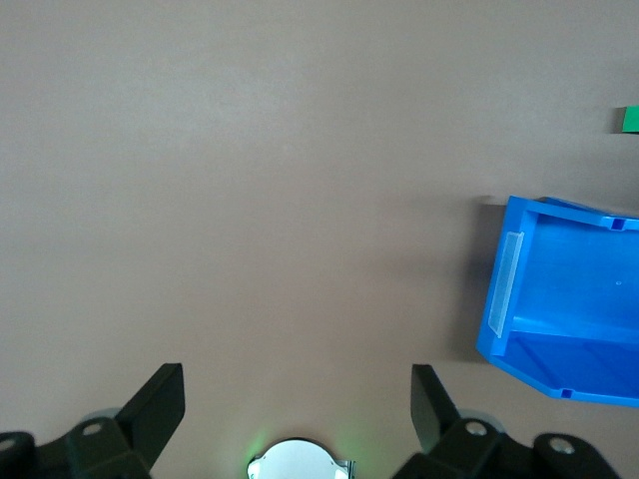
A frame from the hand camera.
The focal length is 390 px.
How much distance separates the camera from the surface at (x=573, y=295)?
571 mm
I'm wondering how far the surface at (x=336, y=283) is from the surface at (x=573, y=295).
353 mm
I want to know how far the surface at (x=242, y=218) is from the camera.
588 mm
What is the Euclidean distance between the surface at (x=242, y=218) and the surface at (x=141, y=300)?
226 mm
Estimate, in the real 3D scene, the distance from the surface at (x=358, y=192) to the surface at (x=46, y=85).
482 mm
